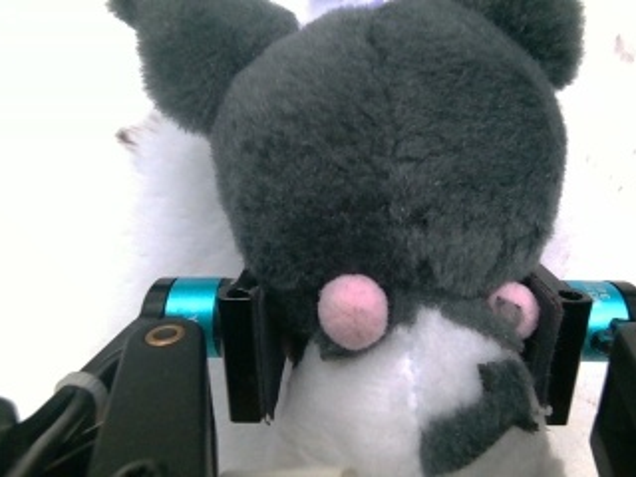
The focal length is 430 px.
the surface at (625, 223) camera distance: 11.6 centimeters
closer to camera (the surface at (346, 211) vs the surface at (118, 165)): the surface at (346, 211)
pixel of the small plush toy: (388, 187)
